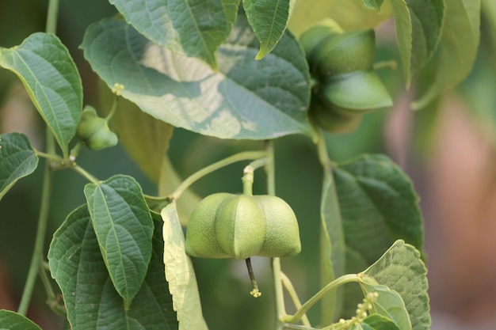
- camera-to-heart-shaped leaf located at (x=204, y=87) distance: 16.7 inches.
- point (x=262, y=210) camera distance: 14.8 inches.
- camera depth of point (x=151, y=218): 14.9 inches.
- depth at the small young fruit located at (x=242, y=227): 14.4 inches.
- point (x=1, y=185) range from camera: 15.0 inches.
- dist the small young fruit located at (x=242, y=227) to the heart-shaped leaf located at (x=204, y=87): 3.2 inches.
